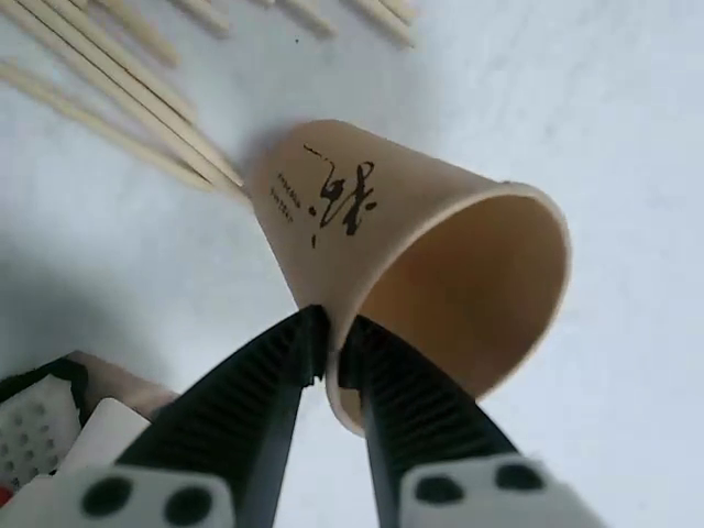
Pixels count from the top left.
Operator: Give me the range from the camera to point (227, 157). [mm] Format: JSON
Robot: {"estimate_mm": 186}
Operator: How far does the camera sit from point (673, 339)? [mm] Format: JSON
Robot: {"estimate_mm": 231}
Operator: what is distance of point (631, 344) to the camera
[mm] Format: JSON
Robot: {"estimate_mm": 230}
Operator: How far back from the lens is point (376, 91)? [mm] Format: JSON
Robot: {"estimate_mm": 181}
